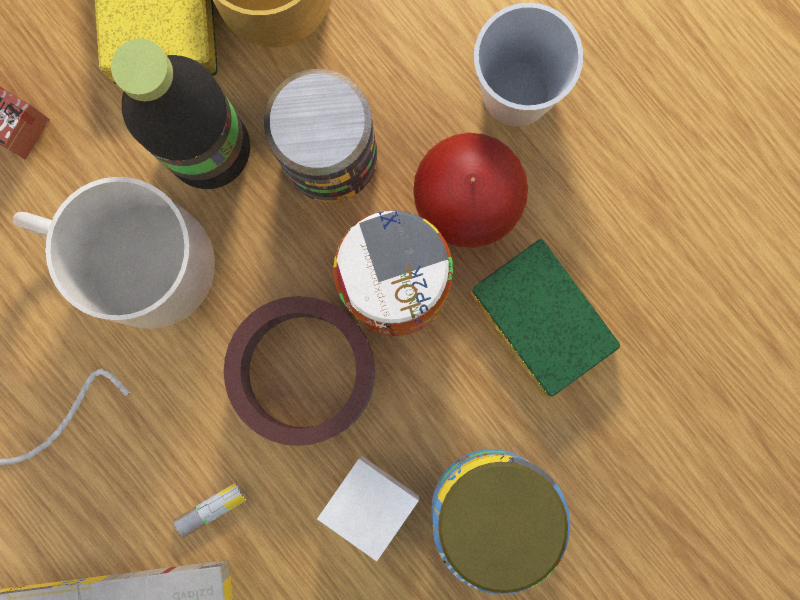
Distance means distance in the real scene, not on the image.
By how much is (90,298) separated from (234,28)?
21.0 centimetres

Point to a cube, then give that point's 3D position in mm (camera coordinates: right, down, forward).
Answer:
(369,508), at (-20, 136, 884)

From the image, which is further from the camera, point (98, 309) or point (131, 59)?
point (98, 309)

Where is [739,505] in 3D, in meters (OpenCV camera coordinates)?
(0.231, 0.140, 0.927)

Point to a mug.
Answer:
[126,253]

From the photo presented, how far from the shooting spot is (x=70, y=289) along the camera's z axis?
2.820ft

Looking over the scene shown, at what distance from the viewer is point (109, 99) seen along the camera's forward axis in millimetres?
954

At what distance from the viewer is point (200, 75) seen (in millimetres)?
798

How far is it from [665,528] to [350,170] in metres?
0.327

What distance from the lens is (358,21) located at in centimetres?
95.6

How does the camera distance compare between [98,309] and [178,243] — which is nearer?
[98,309]

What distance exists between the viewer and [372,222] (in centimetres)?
82.5

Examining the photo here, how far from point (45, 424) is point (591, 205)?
0.407 m

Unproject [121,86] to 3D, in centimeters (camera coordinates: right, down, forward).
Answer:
(-14.7, -11.3, 72.0)

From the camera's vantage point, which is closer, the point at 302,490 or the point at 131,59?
the point at 131,59

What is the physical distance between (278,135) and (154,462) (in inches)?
10.09

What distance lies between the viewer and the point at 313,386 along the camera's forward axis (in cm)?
93.8

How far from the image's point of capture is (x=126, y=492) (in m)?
0.935

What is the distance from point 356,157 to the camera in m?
0.829
